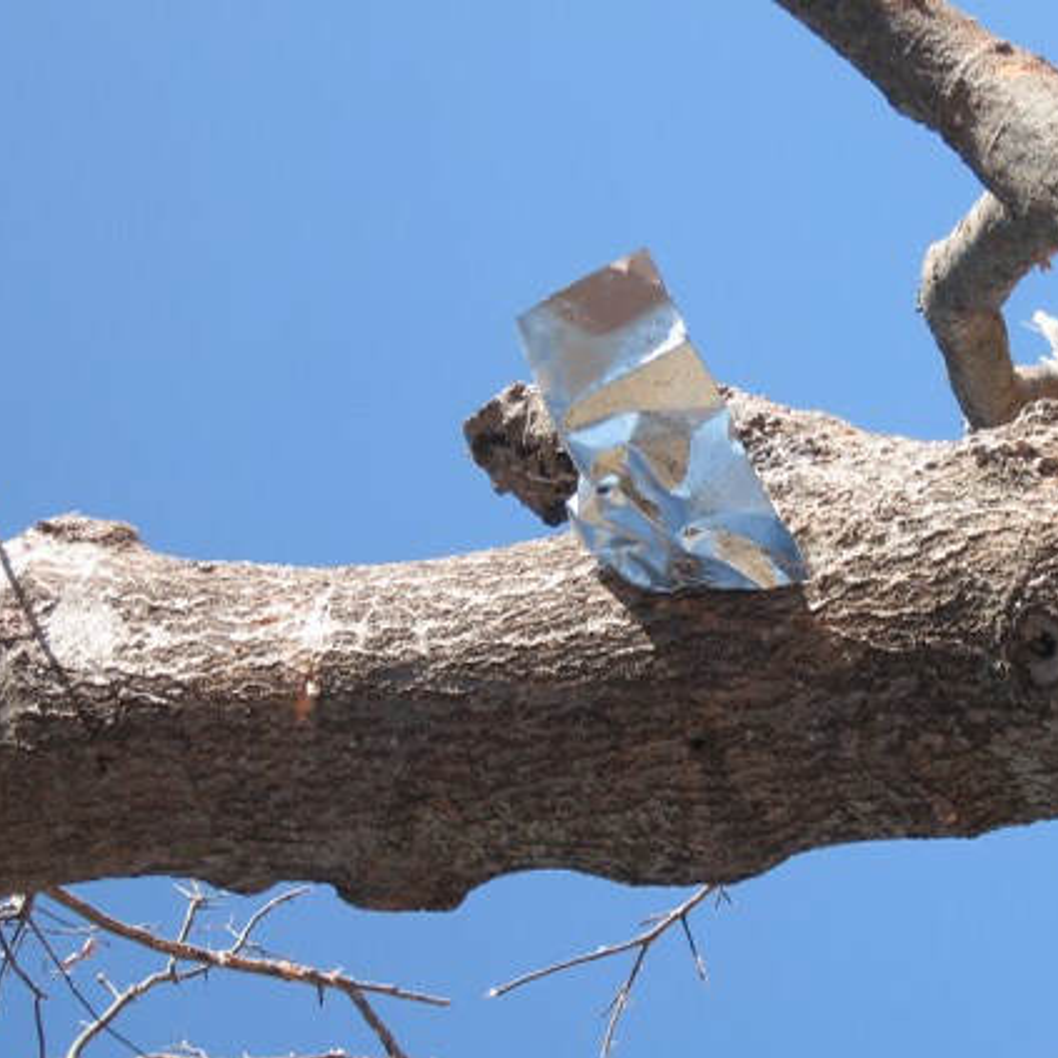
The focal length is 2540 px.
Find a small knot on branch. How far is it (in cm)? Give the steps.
Position in the image: (523, 451)
Edges: (491, 398), (564, 521)
Apparent span = sqrt((564 - 491)**2 + (521 - 398)**2) = 143 px
Actual span ~ 8.2 cm
Depth = focal length * actual span / apparent span = 2540 * 8.2 / 143 = 145.7 cm
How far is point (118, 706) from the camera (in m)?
1.271
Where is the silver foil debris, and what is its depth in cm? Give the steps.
Position in the image: (651, 441)
Edges: (571, 283), (729, 589)
Apparent span = sqrt((729 - 571)**2 + (589 - 283)**2) = 344 px
Actual span ~ 17.1 cm
Depth = focal length * actual span / apparent span = 2540 * 17.1 / 344 = 126.3 cm
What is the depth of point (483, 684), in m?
1.247
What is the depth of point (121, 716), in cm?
127.0
